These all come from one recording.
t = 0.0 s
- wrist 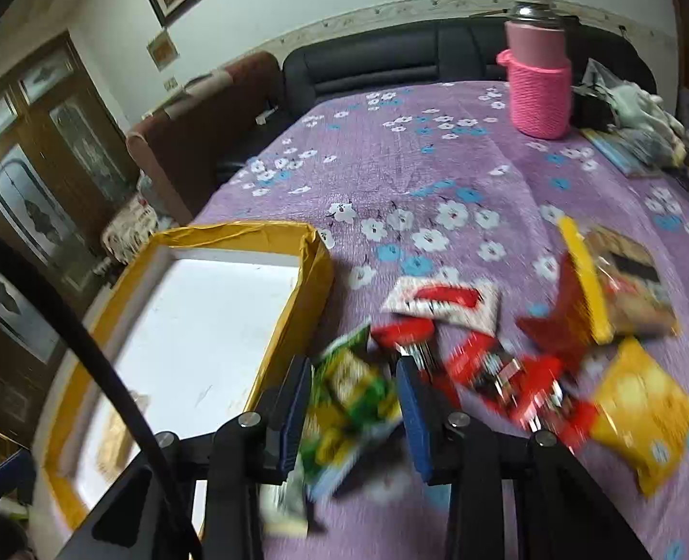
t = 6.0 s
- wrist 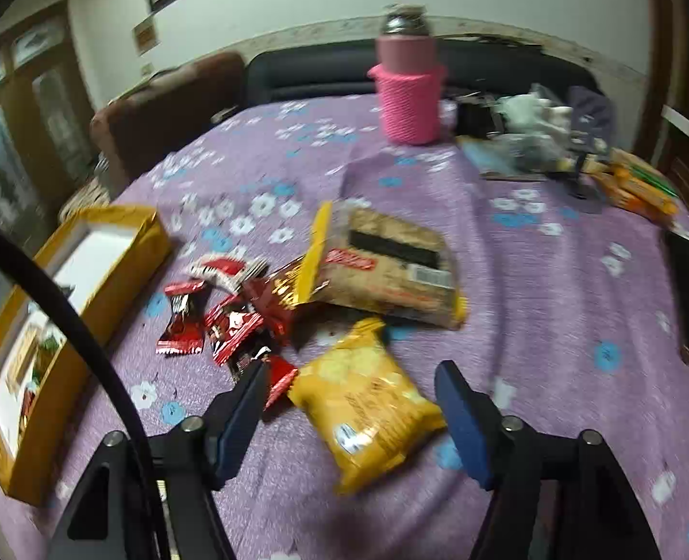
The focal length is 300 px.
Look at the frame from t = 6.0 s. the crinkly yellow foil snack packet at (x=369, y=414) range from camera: 0.114 m
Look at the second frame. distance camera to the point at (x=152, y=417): 0.147 m
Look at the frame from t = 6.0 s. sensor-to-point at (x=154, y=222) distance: 0.230 m
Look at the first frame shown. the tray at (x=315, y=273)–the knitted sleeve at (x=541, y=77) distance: 0.307 m
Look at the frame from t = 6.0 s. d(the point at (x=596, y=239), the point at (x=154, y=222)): 0.404 m
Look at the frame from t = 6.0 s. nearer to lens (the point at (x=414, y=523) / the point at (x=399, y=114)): the point at (x=414, y=523)
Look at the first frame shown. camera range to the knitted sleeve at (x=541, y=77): 0.203 m
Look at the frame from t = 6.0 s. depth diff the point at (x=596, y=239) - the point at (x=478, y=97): -0.116 m
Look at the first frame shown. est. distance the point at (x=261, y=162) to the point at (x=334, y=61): 1.107 m
